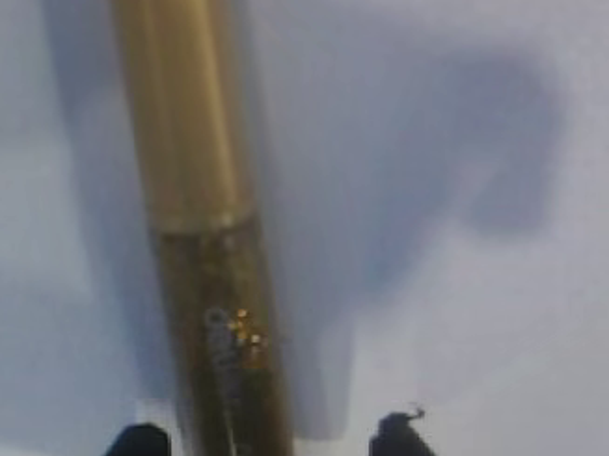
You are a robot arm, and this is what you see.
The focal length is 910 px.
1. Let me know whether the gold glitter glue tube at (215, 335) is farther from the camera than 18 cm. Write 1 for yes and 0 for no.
0
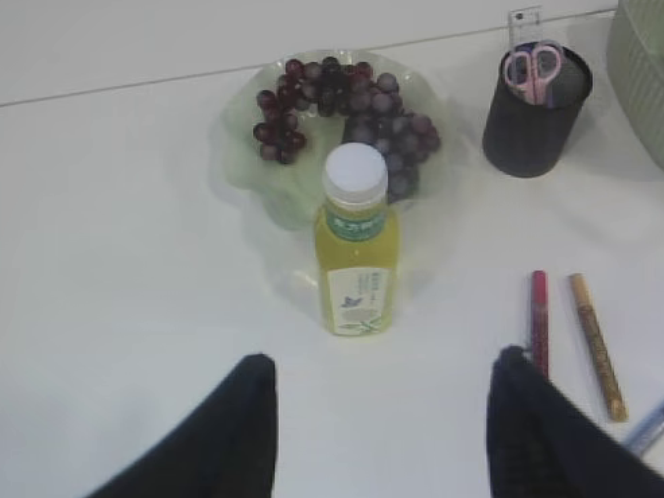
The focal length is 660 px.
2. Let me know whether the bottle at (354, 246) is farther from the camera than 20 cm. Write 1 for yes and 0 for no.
1
